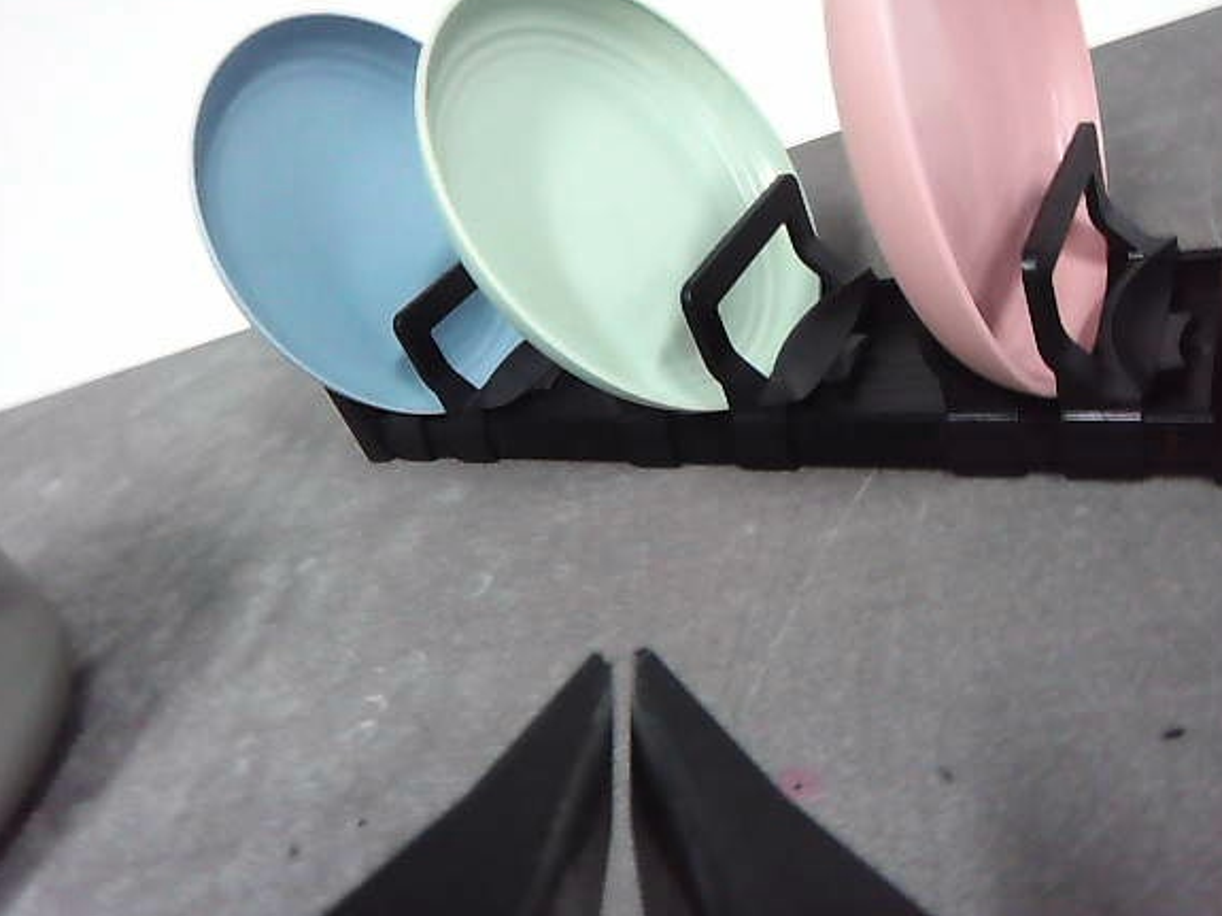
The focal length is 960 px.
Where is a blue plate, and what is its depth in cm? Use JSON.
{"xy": [317, 211], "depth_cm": 46.9}
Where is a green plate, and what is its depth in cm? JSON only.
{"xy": [591, 147], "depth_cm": 42.2}
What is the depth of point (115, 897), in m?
0.308
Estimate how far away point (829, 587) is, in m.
0.310
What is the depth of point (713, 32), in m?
0.661
